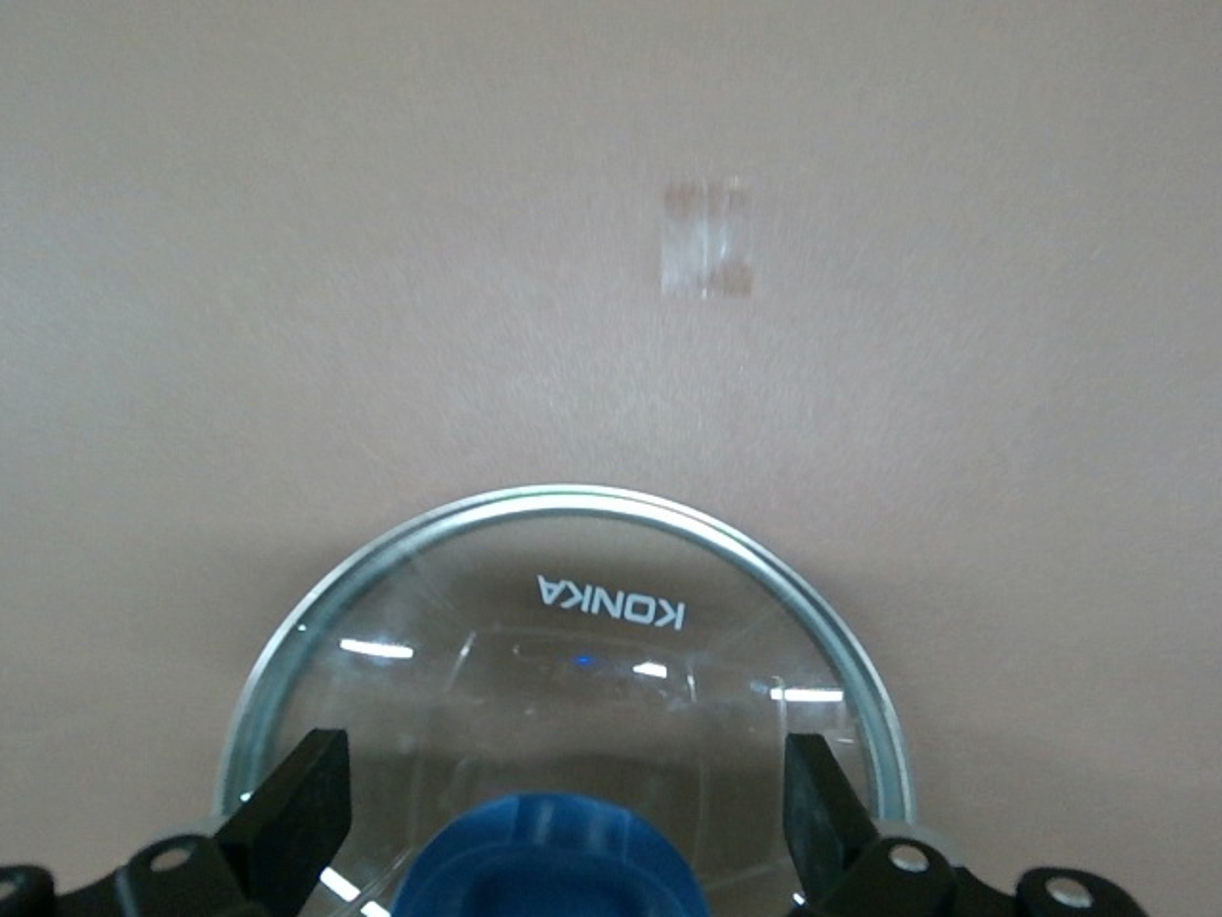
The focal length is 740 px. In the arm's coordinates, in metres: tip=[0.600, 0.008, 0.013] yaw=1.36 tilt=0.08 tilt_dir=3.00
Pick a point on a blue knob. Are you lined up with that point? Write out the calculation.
Blue knob: pixel (554, 872)
Going straight down, the gripper lands at: (570, 746)
Gap right in the picture ≈ -0.001 m
Gap up in the picture ≈ -0.010 m
Picture right, in the arm's axes = (cos(yaw), sin(yaw)) = (cos(1.36), sin(1.36)) = (0.209, 0.978)
Picture up, in the arm's axes = (-sin(yaw), cos(yaw)) = (-0.978, 0.209)
Move = gap right · picture right + gap up · picture up = -0.001 · (0.209, 0.978) + (-0.010) · (-0.978, 0.209) = (0.010, -0.003) m
New position = tip + move = (0.600, 0.008) + (0.010, -0.003) = (0.610, 0.005) m
Length of the move = √(0.010² + (-0.003)²) = 0.010 m
Lined up (within 0.02 m)? 0.010 < 0.02, so yes
